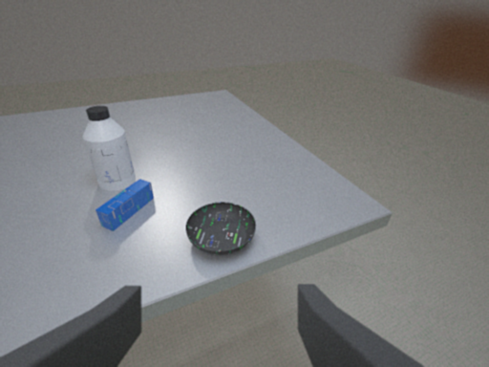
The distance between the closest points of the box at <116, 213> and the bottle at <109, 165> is 3.8 cm.
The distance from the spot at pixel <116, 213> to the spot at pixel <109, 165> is 9.4 cm.
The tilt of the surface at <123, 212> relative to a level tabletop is 90 degrees.
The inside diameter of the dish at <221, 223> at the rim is 9.0 cm.
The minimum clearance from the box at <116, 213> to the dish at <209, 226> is 8.9 cm.
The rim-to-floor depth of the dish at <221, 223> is 2.0 cm.
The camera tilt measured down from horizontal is 35 degrees.
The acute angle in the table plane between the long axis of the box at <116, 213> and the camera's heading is 25 degrees.
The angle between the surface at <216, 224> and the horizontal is 1 degree.
